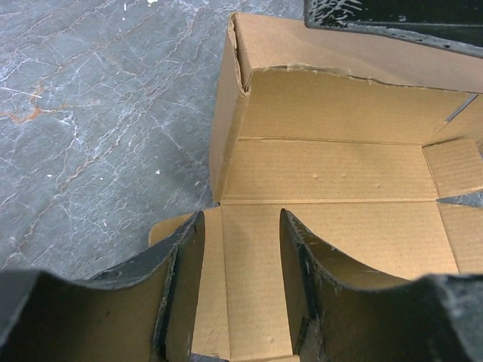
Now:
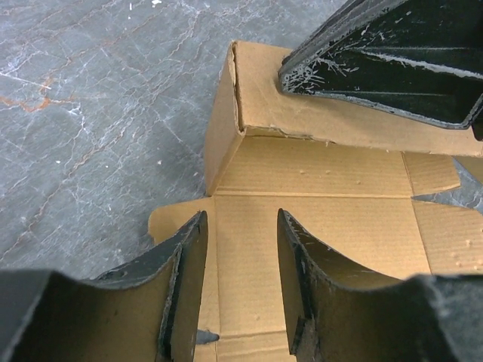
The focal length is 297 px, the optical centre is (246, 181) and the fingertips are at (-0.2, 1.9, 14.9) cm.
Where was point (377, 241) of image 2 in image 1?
[401, 250]
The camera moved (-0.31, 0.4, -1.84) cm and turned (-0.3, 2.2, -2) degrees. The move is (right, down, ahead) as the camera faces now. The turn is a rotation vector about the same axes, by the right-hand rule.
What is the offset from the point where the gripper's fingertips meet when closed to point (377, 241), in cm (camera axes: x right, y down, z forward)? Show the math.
Match in image 1: (401, 250)
Lens distortion: small
Without the rotation = (401, 250) rotated by (0.3, -2.2, 2) degrees = (384, 252)
Shift in y = 252 - 241 = 11 px
Pixels from centre = 252 - 181 = 71 px
Depth = (focal length · move down - pixels from centre · move ahead) / shift = (297 · 0.4 - 71 · (-1.84)) / 11 = (118.8 - (-130.64)) / 11 = 249.44 / 11 = 22.7 cm
Right of the camera = (x - centre x) · depth / focal length = (377 - 246) · 22.7 / 297 = 10.0 cm
Down from the camera = (y - centre y) · depth / focal length = (241 - 181) · 22.7 / 297 = 4.6 cm
From the fingertips = (right, down, depth) - fingertips = (10.0, 4.6, 22.7) - (-0.2, 1.9, 14.9) = (10.2, 2.7, 7.8) cm
Between the fingers? no
